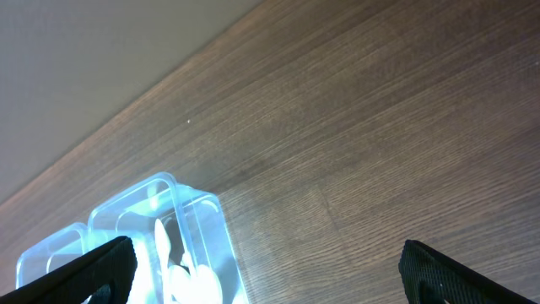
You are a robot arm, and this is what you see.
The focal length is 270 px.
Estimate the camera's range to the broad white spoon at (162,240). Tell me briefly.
It's about 38.0 cm away.
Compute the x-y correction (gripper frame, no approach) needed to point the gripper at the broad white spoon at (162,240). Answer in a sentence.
Move the gripper 14.8 cm to the left and 19.9 cm down.
